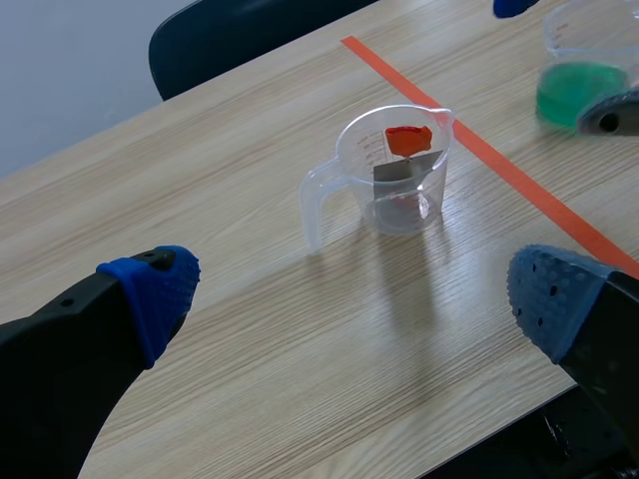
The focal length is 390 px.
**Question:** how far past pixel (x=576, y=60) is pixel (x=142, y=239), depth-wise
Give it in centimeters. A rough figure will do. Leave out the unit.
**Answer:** 9

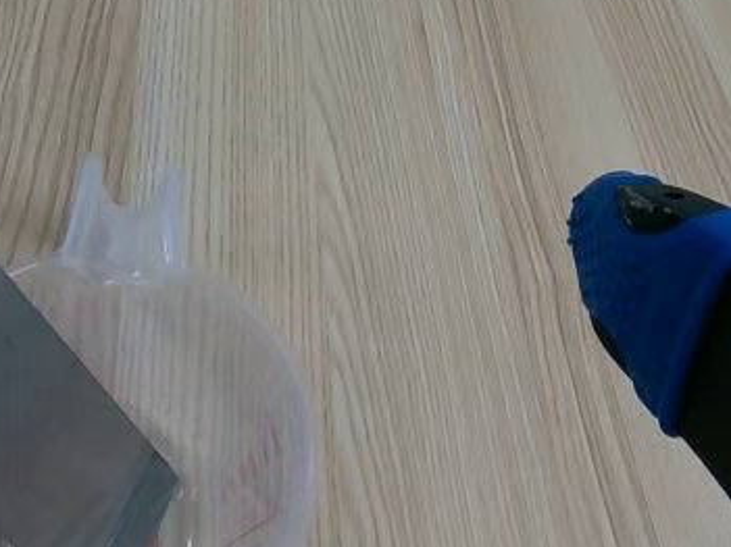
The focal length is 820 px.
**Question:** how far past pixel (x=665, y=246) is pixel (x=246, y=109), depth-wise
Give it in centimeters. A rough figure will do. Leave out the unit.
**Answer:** 25

